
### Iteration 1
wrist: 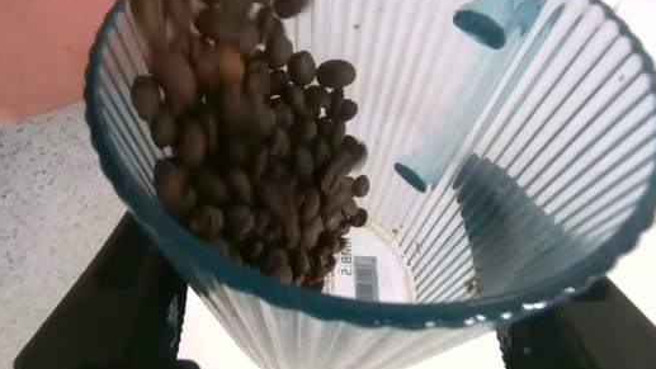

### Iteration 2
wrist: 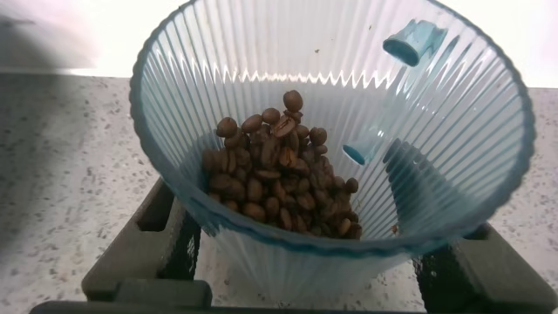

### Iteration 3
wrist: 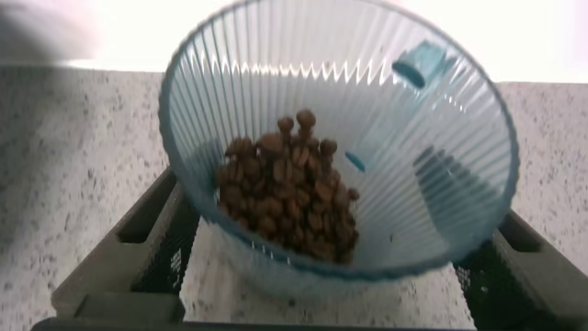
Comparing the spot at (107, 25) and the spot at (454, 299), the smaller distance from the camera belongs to the spot at (454, 299).
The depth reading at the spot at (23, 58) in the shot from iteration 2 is 19.9cm.
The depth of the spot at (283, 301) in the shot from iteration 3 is 14.4cm.
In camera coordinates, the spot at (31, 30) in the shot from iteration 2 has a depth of 18.2cm.
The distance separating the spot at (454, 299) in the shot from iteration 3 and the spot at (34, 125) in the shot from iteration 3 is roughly 25.7cm.
